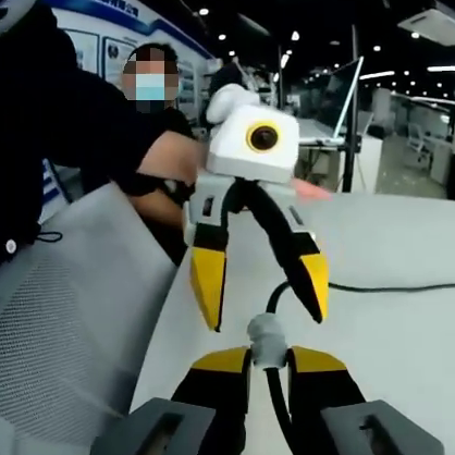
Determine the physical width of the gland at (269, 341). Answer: 18 millimeters
